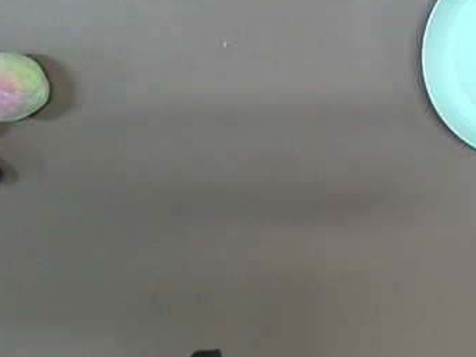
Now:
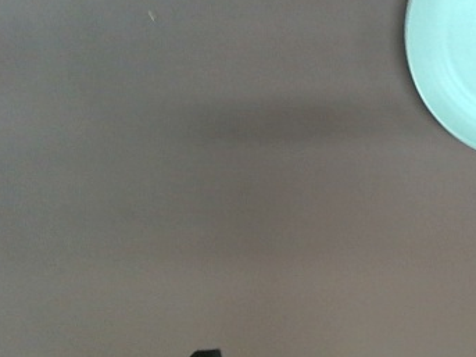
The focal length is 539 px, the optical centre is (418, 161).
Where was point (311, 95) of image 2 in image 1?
[345, 107]
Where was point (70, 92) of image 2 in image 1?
[154, 105]
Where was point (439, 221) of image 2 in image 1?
[449, 219]
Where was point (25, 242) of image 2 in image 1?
[99, 235]
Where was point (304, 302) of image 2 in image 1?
[331, 295]
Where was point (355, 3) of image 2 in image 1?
[383, 34]
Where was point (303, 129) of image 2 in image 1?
[337, 137]
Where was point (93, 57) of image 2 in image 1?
[176, 77]
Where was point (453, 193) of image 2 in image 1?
[461, 193]
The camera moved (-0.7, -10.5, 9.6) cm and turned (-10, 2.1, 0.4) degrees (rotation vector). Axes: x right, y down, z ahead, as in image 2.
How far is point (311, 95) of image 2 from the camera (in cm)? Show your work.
Same point in image 1: (345, 107)
Lens distortion: small
Corrected for the turn = (345, 107) rotated by (10, -2.1, -0.4) degrees = (321, 9)
Disparity in y = 9 - 95 = -86 px
Pixels from centre = 9 - 161 = -152 px
Depth = (focal length * move down - pixels from centre * move ahead) / disparity = (539 * (-10.5) - (-152) * 9.6) / (-86) = (-5659.5 - (-1459.2)) / (-86) = -4200.3 / (-86) = 48.8 cm
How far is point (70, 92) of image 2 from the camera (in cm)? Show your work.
Same point in image 1: (154, 105)
Lens distortion: too large to triangulate
Depth by eye ≈ 49.6 cm
